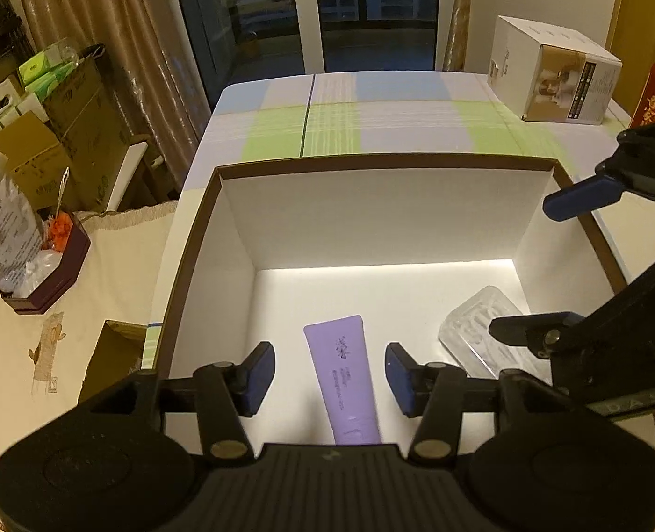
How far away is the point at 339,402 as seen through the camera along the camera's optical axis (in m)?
0.201

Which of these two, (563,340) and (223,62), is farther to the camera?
(223,62)

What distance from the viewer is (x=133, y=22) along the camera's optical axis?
822mm

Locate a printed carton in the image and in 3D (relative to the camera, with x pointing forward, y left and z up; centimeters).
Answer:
[555, 78], at (32.9, -28.7, 24.4)

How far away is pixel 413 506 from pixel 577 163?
44.9 cm

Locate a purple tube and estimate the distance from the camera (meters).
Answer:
(342, 378), 0.211 meters

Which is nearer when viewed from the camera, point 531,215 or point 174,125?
point 531,215

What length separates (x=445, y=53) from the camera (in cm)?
115.3

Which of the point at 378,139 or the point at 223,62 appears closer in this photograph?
the point at 378,139

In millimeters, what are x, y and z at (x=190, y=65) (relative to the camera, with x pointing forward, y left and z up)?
(1142, 547, 796)

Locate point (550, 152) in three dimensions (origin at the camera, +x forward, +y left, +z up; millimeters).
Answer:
(349, -272, 143)

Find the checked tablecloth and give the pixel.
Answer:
(385, 111)

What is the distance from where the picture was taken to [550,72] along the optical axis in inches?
12.65

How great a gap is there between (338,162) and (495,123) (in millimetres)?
302

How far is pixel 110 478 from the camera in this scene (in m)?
0.046

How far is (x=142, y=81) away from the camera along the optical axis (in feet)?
3.205

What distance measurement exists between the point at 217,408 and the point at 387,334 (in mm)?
167

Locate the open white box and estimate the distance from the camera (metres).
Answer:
(227, 248), 0.217 metres

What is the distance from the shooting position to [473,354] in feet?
0.694

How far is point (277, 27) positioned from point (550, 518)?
1.896m

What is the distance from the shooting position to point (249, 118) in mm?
387
